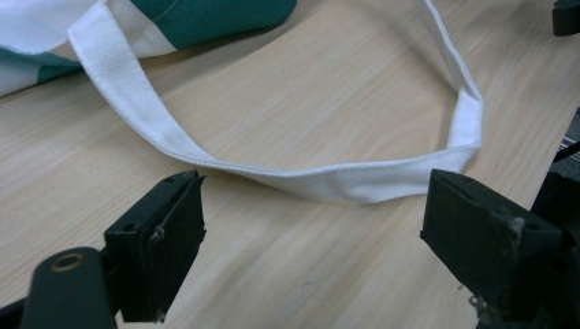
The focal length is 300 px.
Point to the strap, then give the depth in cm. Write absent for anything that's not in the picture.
[328, 181], 14 centimeters
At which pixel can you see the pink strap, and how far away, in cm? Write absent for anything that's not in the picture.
absent
